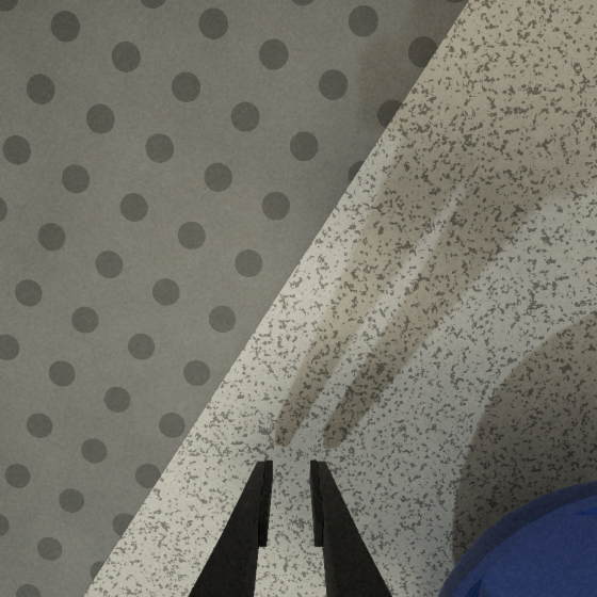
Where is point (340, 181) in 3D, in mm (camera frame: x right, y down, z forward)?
(13, -36, 128)

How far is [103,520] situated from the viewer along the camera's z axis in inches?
5.61

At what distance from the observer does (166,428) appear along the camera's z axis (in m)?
0.138

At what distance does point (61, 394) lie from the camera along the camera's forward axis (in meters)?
0.138

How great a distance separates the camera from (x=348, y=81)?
0.410 ft

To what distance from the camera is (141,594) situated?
143 mm

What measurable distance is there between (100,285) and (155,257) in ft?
0.066

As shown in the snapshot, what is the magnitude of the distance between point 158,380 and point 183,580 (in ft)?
0.232

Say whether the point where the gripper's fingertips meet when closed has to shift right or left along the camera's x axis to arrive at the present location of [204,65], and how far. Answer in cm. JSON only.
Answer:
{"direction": "left", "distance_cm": 2.6}

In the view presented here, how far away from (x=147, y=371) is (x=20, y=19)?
0.113 metres

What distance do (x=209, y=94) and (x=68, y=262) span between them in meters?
0.069

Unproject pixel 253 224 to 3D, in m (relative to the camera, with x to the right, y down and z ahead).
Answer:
(-0.014, -0.023, 0.130)

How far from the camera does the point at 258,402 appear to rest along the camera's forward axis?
0.135 m

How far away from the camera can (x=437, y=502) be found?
13.8cm

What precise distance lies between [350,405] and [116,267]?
0.286 feet

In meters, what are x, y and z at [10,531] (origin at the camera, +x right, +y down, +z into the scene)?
(-0.100, 0.080, 0.143)

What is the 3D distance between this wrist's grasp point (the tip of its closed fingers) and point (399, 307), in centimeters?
6.1

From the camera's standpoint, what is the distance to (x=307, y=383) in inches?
5.28

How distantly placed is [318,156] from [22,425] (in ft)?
0.431

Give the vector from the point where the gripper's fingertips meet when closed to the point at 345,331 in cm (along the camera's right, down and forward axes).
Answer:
(1.7, -4.4, 0.1)

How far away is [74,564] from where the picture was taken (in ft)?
0.474
